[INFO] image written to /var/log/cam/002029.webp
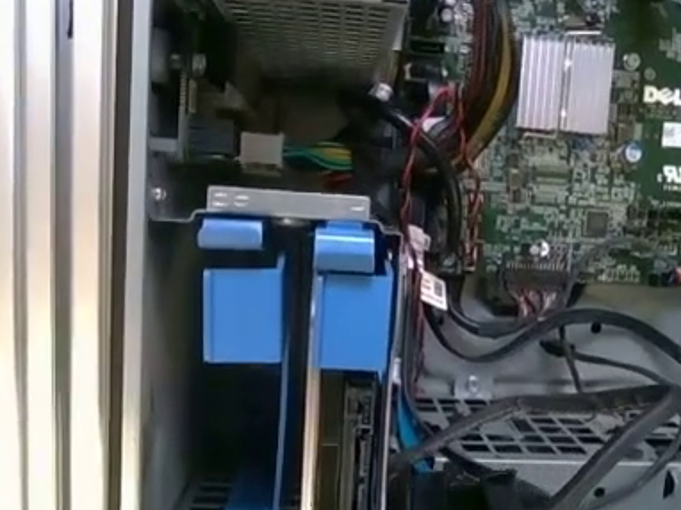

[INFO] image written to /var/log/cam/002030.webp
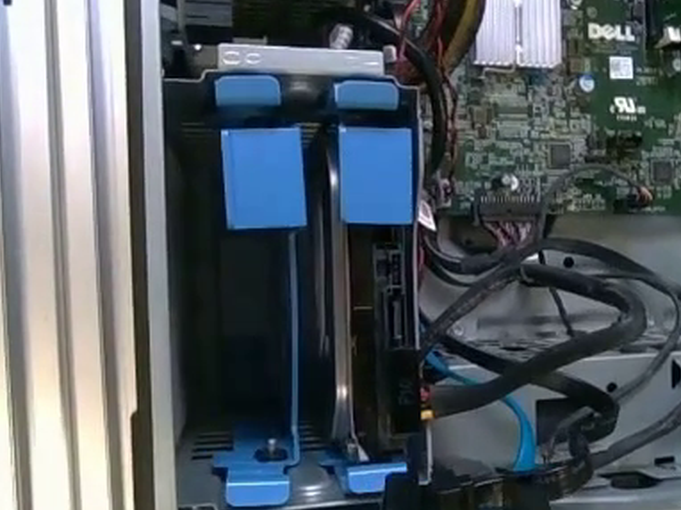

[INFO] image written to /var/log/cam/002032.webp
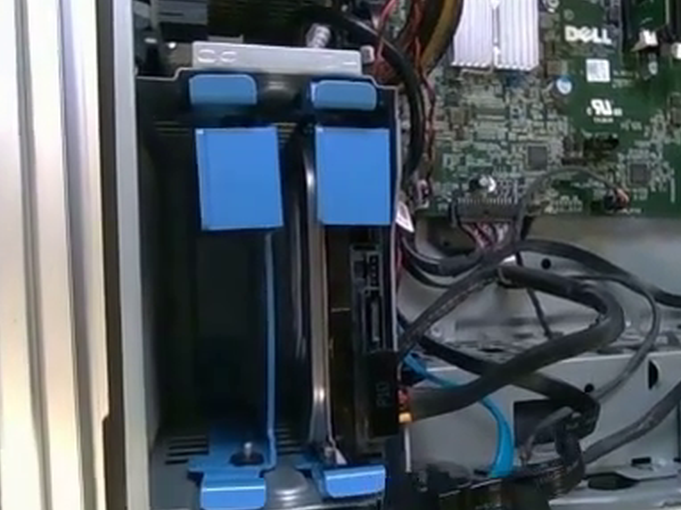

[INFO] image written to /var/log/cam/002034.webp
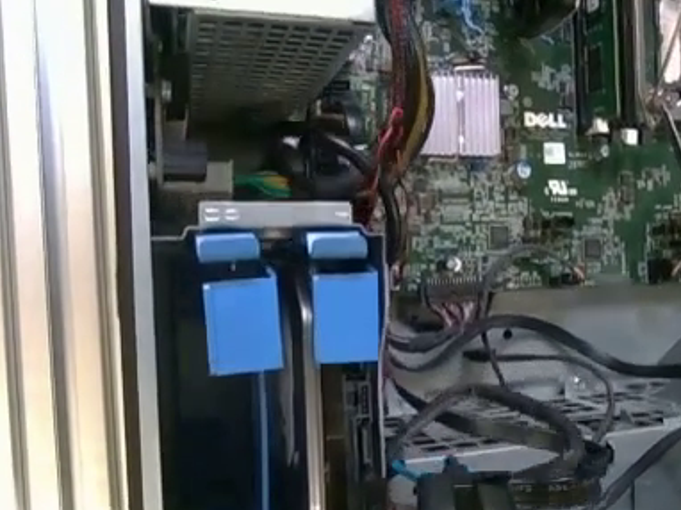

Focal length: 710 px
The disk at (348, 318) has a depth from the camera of 20.7 centimetres.
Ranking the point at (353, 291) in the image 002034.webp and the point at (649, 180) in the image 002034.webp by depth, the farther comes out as the point at (649, 180) in the image 002034.webp.
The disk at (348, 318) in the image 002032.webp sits 19.4 centimetres from the camera.
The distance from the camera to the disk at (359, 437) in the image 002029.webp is 20.2 centimetres.
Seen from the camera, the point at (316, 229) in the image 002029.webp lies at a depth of 19.7 centimetres.
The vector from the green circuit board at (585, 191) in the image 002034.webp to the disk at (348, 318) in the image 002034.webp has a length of 23.0 centimetres.
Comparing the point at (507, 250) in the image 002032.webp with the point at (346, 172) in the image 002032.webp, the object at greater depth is the point at (507, 250) in the image 002032.webp.
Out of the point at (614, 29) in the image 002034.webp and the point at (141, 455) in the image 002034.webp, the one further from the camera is the point at (614, 29) in the image 002034.webp.
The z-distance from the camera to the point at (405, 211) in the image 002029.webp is 27.5 centimetres.
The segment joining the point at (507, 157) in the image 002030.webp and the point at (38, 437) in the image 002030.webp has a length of 25.4 centimetres.
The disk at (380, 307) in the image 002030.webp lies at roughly 19.5 centimetres from the camera.
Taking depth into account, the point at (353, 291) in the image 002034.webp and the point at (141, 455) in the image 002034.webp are 7.3 centimetres apart.
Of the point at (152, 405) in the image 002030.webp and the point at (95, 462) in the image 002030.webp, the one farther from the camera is the point at (95, 462) in the image 002030.webp.
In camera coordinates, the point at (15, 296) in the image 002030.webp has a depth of 33.0 centimetres.
